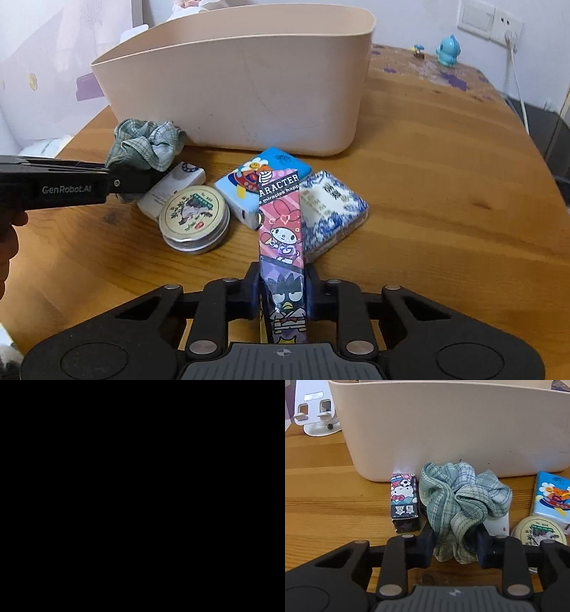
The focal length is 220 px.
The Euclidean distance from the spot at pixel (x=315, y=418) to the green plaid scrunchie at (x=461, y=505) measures 0.242m.
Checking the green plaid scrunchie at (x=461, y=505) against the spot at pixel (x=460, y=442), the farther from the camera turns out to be the spot at pixel (x=460, y=442).
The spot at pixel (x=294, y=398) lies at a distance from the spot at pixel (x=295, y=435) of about 0.330m.
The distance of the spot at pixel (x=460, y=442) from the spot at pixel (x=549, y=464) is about 0.117m.
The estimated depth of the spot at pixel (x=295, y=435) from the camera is 0.304m.
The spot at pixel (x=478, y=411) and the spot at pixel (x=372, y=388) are 0.082m apart.
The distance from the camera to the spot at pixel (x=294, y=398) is 0.511m.
